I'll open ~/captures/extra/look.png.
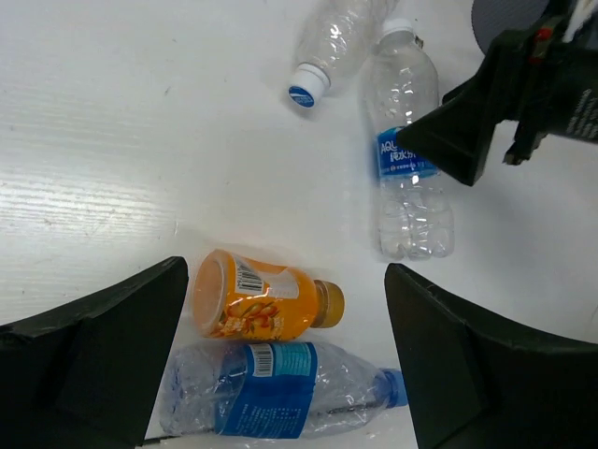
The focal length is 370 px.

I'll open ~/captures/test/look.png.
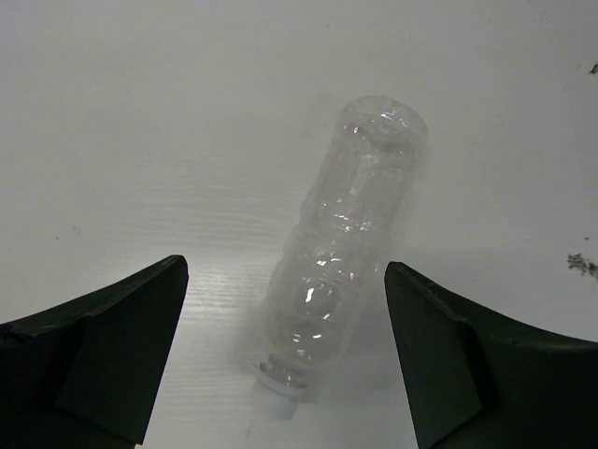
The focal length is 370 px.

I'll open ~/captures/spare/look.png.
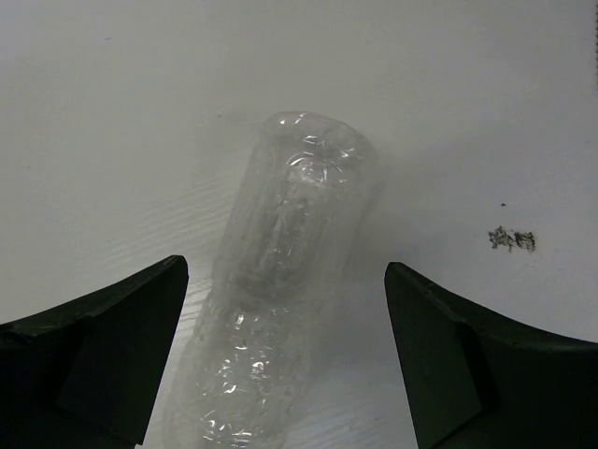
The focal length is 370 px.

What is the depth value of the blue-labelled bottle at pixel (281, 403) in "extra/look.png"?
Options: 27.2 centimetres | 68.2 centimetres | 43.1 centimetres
27.2 centimetres
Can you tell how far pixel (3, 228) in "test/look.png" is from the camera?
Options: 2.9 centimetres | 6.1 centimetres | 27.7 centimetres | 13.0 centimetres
27.7 centimetres
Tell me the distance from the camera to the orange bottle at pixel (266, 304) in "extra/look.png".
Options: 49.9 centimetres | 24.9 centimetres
24.9 centimetres
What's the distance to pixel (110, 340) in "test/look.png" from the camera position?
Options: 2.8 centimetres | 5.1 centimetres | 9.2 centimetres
9.2 centimetres
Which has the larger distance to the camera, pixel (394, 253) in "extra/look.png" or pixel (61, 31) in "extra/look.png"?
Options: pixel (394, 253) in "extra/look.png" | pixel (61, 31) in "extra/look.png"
pixel (394, 253) in "extra/look.png"
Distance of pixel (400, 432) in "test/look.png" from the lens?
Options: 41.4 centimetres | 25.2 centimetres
25.2 centimetres
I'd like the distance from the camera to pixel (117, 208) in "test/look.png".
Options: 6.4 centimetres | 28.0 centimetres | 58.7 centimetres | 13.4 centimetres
28.0 centimetres
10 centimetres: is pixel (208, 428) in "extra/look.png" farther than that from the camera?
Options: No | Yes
Yes
